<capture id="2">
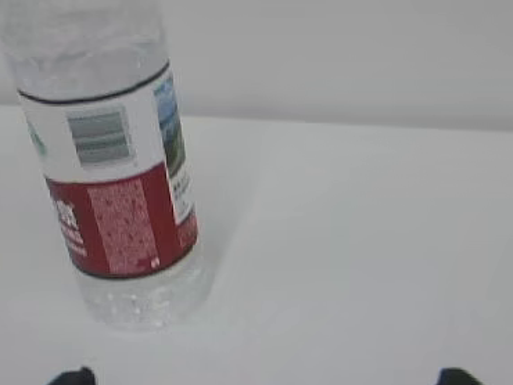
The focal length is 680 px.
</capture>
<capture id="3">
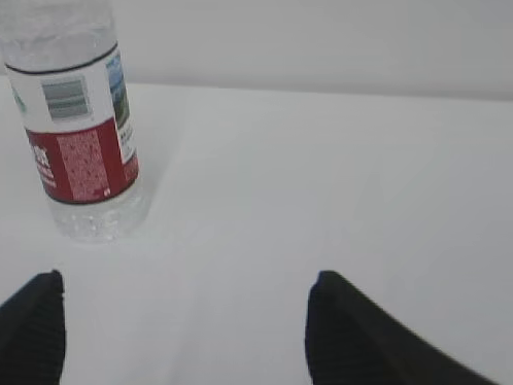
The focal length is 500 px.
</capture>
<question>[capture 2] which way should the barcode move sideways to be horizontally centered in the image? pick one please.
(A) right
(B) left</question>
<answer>A</answer>
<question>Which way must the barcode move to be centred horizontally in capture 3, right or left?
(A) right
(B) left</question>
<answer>A</answer>
